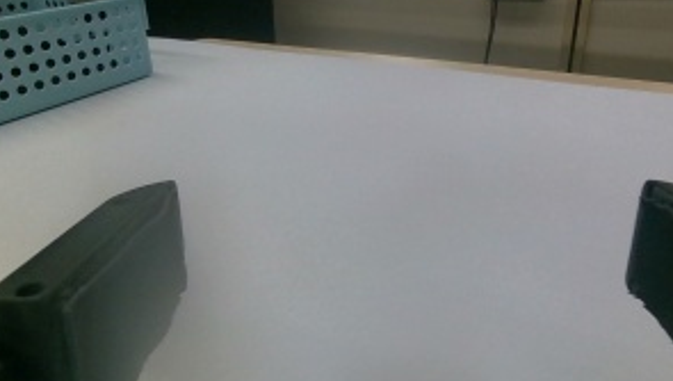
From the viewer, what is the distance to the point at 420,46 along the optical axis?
5.189 feet

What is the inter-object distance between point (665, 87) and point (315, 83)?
0.34 metres

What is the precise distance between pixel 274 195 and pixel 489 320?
0.15 metres

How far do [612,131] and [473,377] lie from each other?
0.797 feet

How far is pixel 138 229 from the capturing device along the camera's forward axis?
0.07 meters

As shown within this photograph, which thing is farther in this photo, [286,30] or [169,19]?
[286,30]

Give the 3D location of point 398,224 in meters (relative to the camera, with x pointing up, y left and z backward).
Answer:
(-0.018, -0.032, -0.258)

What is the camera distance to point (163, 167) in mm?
338

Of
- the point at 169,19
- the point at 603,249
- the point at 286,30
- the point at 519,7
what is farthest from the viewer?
the point at 286,30

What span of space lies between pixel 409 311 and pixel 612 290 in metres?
0.09

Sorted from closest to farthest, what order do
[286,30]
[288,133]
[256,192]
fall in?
[256,192]
[288,133]
[286,30]

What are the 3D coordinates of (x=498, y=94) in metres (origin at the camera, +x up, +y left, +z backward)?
(0.082, -0.139, -0.414)

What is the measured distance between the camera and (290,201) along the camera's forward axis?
0.29 meters

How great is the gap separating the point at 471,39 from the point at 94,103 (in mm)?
1262

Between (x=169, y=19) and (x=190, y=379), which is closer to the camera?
(x=190, y=379)

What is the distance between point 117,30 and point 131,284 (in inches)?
19.14

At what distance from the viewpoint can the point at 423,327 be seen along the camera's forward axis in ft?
0.65

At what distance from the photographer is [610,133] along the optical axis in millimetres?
334

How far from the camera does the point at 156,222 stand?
0.08 m

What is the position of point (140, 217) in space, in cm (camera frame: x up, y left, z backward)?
(-0.4, 3.0, -7.7)

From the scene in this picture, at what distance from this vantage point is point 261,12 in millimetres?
1429

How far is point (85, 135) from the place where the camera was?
39.5cm

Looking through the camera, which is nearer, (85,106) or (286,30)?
(85,106)
